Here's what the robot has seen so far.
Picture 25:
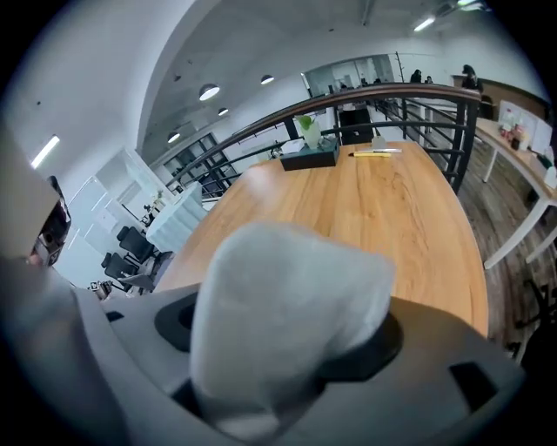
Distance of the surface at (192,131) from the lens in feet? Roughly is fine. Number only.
14
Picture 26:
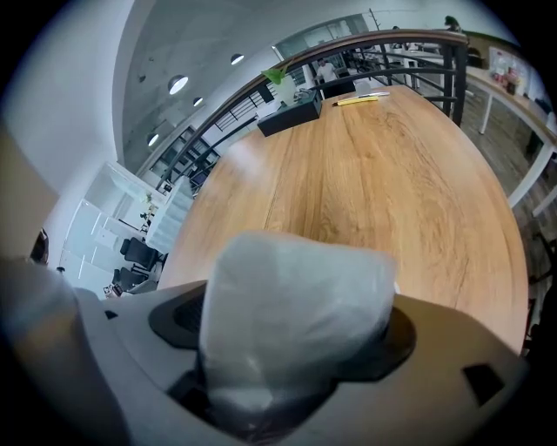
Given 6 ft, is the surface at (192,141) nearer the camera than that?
Yep
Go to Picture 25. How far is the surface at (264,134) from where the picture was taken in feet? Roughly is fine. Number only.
18
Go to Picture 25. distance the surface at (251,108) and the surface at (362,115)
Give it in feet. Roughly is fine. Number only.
14
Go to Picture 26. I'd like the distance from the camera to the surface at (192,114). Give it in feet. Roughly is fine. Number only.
13
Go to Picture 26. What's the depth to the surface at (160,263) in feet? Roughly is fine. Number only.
7
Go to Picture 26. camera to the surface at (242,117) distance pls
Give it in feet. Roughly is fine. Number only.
17
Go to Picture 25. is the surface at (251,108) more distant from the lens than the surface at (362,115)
Yep
